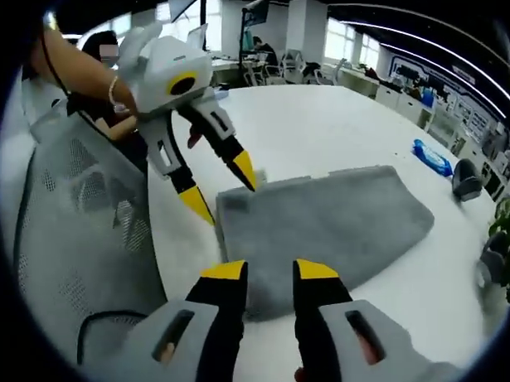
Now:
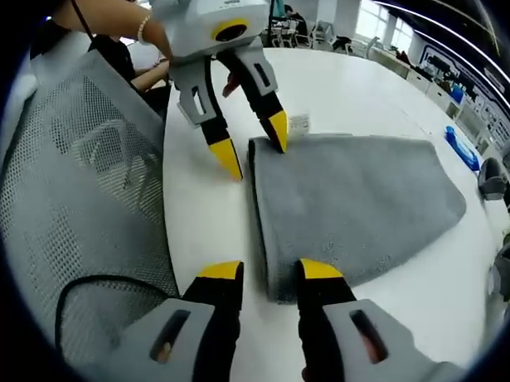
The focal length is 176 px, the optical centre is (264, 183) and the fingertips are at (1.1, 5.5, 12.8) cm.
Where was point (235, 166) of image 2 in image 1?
[206, 212]
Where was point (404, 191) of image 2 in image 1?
[366, 218]
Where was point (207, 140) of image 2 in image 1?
[177, 189]
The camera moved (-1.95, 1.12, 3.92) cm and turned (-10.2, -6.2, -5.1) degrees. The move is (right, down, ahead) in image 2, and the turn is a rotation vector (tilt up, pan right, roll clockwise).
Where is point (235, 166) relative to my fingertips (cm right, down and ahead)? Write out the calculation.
In image 1: (206, 212)
Lens distortion: too large to triangulate
Depth: about 17.6 cm
Right of the camera = (x - centre x) * depth / focal length = (235 - 264) * 17.6 / 176 = -2.9 cm
Down from the camera = (y - centre y) * depth / focal length = (166 - 183) * 17.6 / 176 = -1.7 cm
Offset = (right, down, depth) - fingertips = (-2.9, -1.7, 17.6) - (1.1, 5.5, 12.8) = (-4.0, -7.2, 4.8) cm
Between the fingers? no
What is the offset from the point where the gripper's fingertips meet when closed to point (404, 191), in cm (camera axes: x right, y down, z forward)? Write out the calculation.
In image 1: (366, 218)
Lens distortion: too large to triangulate
Depth: about 16.5 cm
Right of the camera: about 17.2 cm
Down from the camera: about 1.0 cm
Offset = (right, down, depth) - fingertips = (17.2, 1.0, 16.5) - (1.1, 5.5, 12.8) = (16.1, -4.5, 3.7) cm
Between the fingers? no
